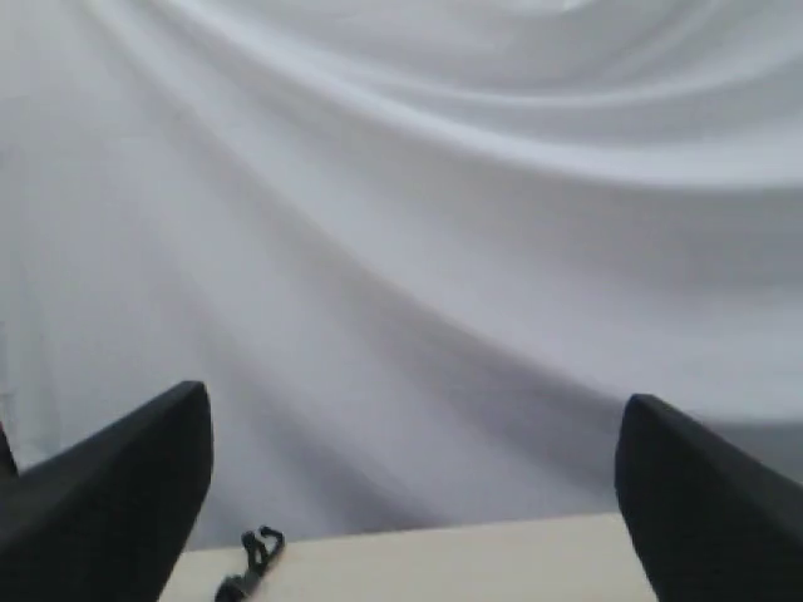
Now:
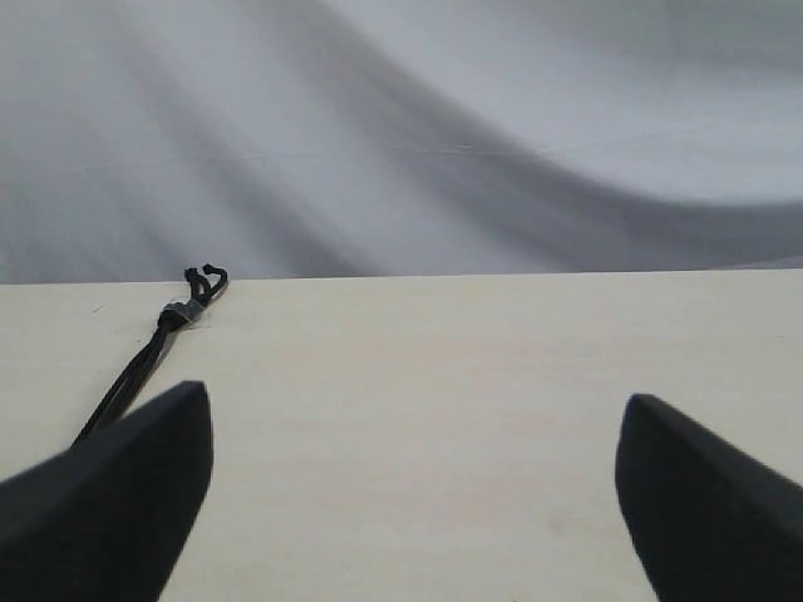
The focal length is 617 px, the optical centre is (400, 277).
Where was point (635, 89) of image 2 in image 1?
[664, 319]
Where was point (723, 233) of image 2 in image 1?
[790, 453]
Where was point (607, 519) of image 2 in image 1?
out of view
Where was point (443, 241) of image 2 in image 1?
[499, 479]
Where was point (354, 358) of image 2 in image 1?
out of view
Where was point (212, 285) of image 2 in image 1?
[269, 551]
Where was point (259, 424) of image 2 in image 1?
out of view
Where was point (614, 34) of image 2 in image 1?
[632, 273]
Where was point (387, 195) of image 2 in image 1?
[437, 435]
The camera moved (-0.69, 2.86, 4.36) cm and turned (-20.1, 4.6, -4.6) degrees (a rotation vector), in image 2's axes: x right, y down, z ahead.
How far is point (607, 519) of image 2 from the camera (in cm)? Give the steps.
In image 1: out of view, so can't triangulate
Depth by eye ≈ 36.9 cm
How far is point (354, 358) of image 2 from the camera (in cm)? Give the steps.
In image 1: out of view, so can't triangulate
Depth by eye ≈ 56.3 cm
